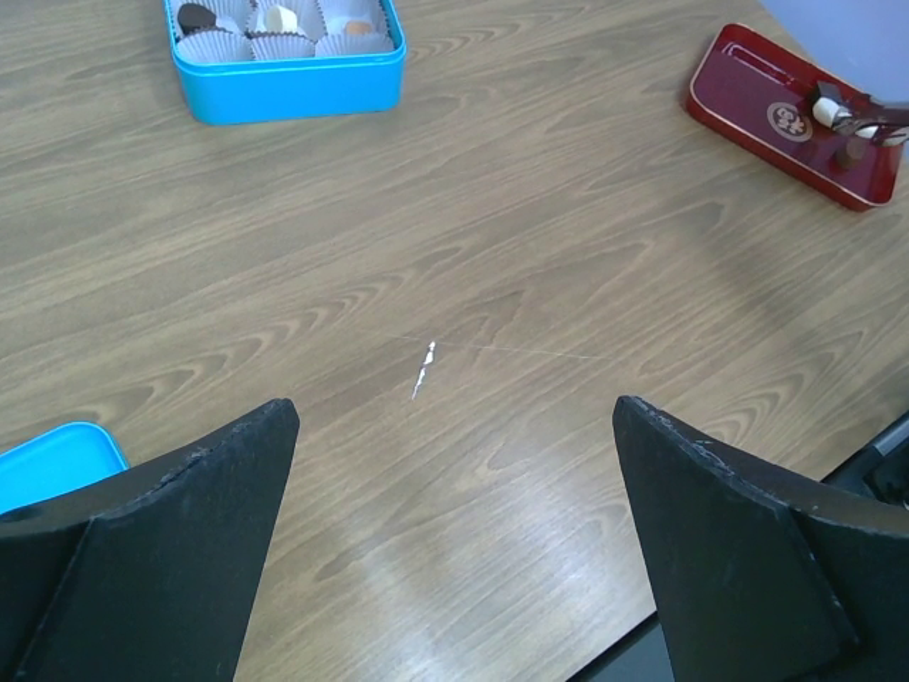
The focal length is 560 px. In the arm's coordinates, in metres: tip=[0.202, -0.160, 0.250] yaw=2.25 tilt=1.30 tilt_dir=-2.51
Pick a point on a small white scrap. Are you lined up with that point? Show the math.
Small white scrap: at (431, 351)
Spot straight below the gripper: (391, 519)
Gap right in the image ~ 0.025 m
Gap up in the image ~ 0.125 m
Image right, in the arm's axes = (cos(yaw), sin(yaw)) = (cos(2.25), sin(2.25)) = (-0.628, 0.778)
Image up, in the arm's axes = (-sin(yaw), cos(yaw)) = (-0.778, -0.628)
Move = gap right * image right + gap up * image up = 0.025 * (-0.628, 0.778) + 0.125 * (-0.778, -0.628) = (-0.113, -0.059) m
Target = tip + move = (0.202, -0.160) + (-0.113, -0.059) = (0.089, -0.219) m
Length of the move = sqrt((-0.113)**2 + (-0.059)**2) = 0.127 m
Lined up (within 0.02 m)? 0.127 >= 0.02, so no
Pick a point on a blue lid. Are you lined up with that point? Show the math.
Blue lid: at (74, 455)
Spot straight below the gripper: (391, 519)
Gap right in the image ~ -0.202 m
Gap up in the image ~ 0.035 m
Image right, in the arm's axes = (cos(yaw), sin(yaw)) = (cos(2.25), sin(2.25)) = (-0.628, 0.778)
Image up, in the arm's axes = (-sin(yaw), cos(yaw)) = (-0.778, -0.628)
Move = gap right * image right + gap up * image up = -0.202 * (-0.628, 0.778) + 0.035 * (-0.778, -0.628) = (0.100, -0.179) m
Target = tip + move = (0.202, -0.160) + (0.100, -0.179) = (0.302, -0.339) m
Length of the move = sqrt(0.100**2 + (-0.179)**2) = 0.205 m
Lined up (within 0.02 m)? 0.205 >= 0.02, so no
